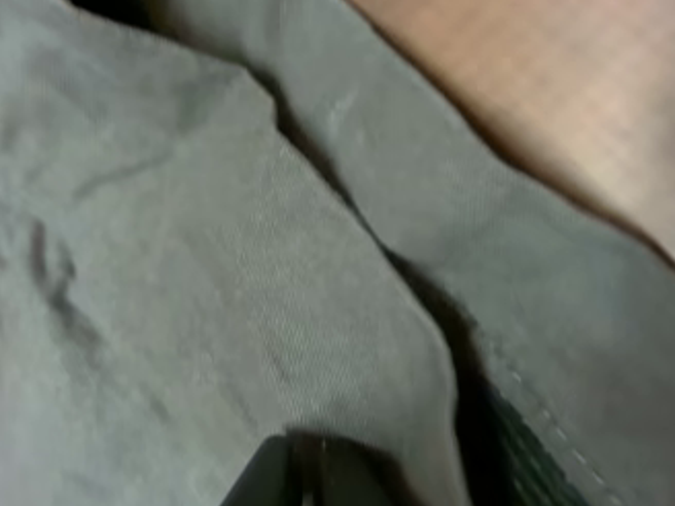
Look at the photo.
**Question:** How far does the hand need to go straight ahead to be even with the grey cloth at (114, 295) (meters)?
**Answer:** 0.039 m

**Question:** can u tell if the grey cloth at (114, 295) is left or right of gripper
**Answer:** left

